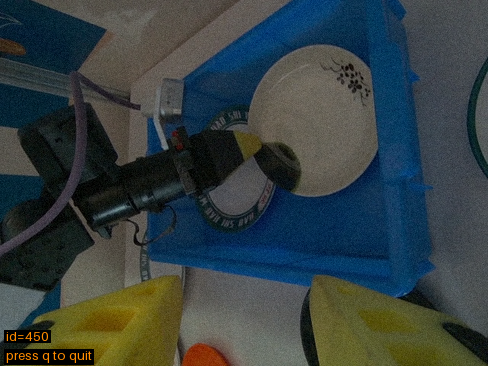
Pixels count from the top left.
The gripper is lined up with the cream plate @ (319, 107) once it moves 8 cm right and 0 cm up.
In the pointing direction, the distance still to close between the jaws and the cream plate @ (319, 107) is 25 cm.
